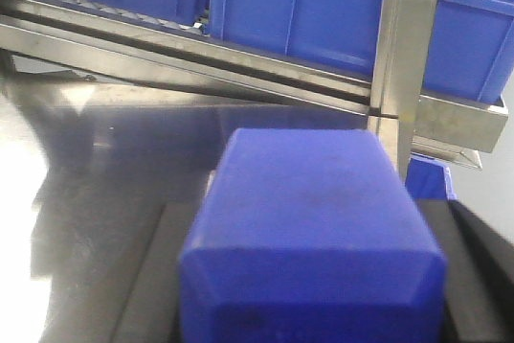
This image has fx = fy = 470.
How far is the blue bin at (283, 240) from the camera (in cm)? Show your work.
Actual size ≈ 3.9 cm
Edges: (187, 240), (434, 240)
Size in the image = 434 - 187 = 247 px
Depth = focal length × actual size / size in the image = 470 × 3.9 / 247 = 7.4 cm
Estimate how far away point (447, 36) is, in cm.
64.3
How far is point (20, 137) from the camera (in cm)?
55.7
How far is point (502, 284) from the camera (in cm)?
8.0
